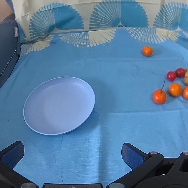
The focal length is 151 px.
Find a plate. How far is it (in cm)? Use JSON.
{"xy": [58, 105], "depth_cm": 41.4}
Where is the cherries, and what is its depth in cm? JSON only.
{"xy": [171, 75], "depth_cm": 36.1}
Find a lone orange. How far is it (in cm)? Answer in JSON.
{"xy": [147, 50], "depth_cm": 44.0}
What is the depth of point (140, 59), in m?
0.449
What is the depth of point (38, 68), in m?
0.563
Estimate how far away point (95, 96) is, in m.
0.407
